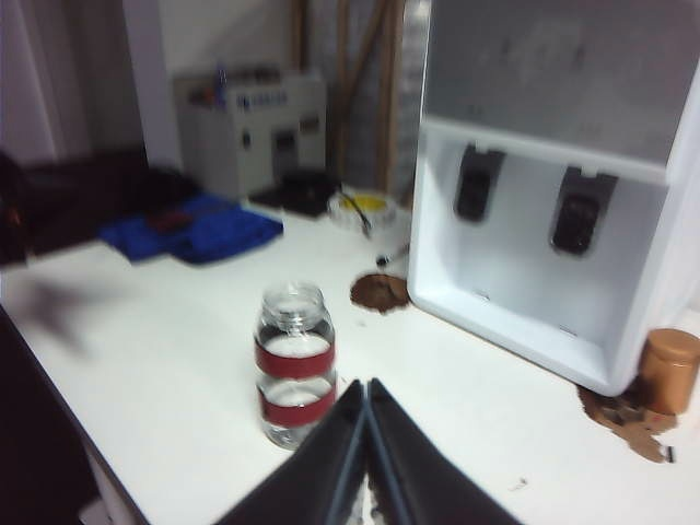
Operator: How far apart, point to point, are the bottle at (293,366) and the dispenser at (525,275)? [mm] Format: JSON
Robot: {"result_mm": 296}
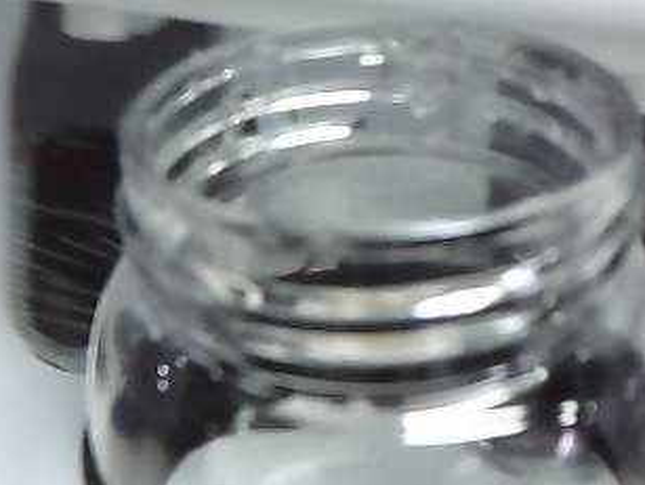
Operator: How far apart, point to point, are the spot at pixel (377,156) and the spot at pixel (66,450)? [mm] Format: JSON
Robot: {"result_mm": 229}
